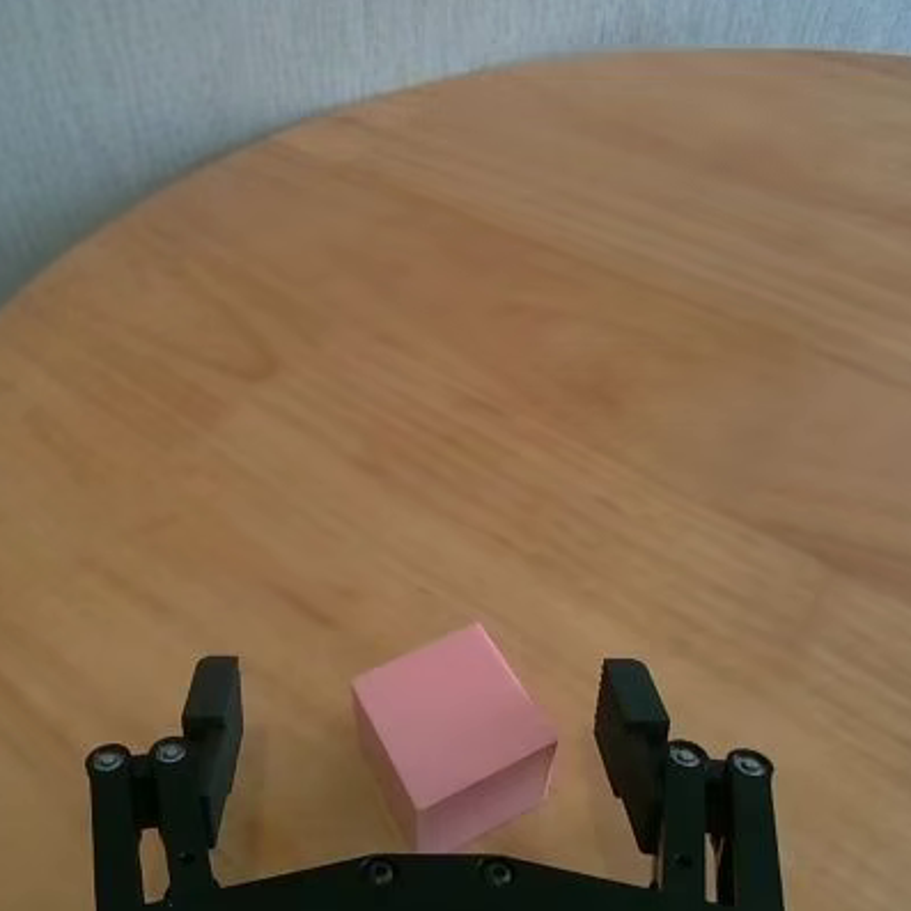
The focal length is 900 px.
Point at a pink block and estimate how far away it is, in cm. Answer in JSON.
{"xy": [457, 740], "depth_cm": 17.0}
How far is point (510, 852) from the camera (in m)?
0.19
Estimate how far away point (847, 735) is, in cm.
19.8
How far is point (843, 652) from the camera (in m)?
0.21
